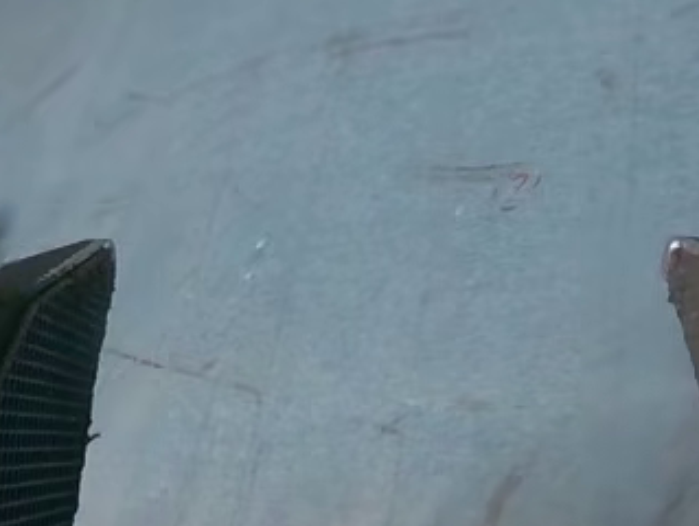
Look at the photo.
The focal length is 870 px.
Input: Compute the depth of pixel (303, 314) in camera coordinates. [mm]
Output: approx. 192 millimeters
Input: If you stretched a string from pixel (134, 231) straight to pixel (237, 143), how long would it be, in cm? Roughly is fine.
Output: approx. 4 centimeters
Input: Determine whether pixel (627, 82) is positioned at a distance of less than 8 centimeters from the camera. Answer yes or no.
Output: no
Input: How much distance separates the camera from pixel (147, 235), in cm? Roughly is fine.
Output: approx. 24 centimeters
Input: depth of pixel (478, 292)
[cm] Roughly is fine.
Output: approx. 16 centimeters
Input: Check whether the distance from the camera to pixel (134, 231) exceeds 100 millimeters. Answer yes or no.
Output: yes
